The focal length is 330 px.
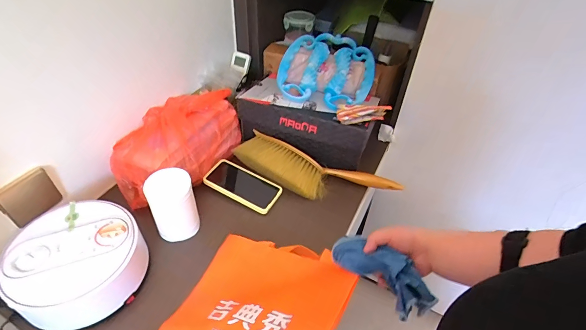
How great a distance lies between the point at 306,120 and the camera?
754 mm

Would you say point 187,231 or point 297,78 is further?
point 297,78

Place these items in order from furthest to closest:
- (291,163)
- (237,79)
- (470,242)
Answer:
(237,79)
(291,163)
(470,242)

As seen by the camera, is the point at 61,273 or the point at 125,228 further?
the point at 125,228

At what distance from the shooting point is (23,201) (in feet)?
1.903

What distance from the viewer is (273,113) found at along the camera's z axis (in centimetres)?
77.6

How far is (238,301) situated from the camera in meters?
0.535

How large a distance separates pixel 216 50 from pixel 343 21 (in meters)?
0.406

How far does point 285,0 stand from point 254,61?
0.266 m

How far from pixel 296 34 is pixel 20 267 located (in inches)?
36.21

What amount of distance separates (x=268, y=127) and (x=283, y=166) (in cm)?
11.1

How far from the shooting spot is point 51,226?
56.2 cm

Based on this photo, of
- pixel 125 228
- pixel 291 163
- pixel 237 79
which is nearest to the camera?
pixel 125 228

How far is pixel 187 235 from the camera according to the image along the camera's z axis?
0.662 metres

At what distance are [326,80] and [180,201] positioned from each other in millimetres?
472

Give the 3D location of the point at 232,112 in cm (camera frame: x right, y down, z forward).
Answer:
(-14.6, -12.8, 81.0)

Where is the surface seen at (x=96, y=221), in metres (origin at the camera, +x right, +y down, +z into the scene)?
(-0.338, 0.097, 0.573)

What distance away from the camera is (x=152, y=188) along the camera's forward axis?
0.605 metres

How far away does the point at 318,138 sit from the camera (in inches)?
30.34

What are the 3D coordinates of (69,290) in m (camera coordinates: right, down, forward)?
(-0.329, 0.185, 0.492)

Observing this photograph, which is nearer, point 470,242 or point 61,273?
point 470,242

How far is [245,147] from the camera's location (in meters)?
0.793

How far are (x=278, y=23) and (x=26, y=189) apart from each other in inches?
37.79
